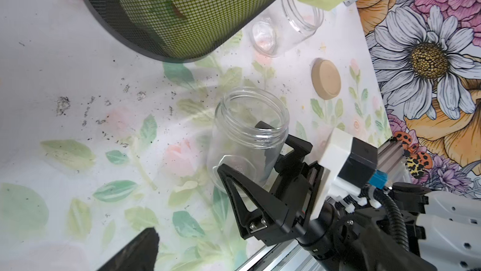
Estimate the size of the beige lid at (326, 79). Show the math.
True size ~ 8.3 cm
Edges: (319, 60), (333, 97)
Apparent size = sqrt((333 - 319)**2 + (97 - 60)**2) = 40 px
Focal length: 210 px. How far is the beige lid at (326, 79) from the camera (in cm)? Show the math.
Depth = focal length * true size / apparent size = 210 * 8.3 / 40 = 43.6 cm
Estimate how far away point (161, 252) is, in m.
0.236
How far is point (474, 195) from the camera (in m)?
0.597
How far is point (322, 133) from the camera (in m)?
0.450
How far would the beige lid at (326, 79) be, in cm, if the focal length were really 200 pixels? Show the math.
Depth = focal length * true size / apparent size = 200 * 8.3 / 40 = 41.5 cm
